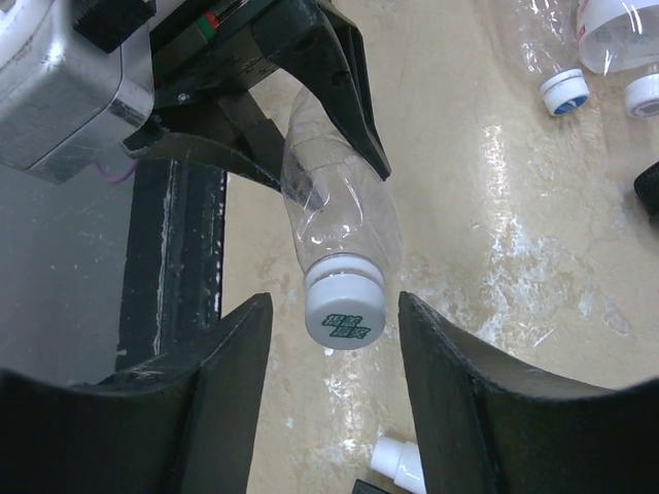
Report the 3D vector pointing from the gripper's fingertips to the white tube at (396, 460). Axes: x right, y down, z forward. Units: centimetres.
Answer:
[4.4, 13.2, 14.1]
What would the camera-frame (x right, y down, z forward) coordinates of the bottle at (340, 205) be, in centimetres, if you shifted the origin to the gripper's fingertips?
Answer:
[0.2, -3.8, 1.7]
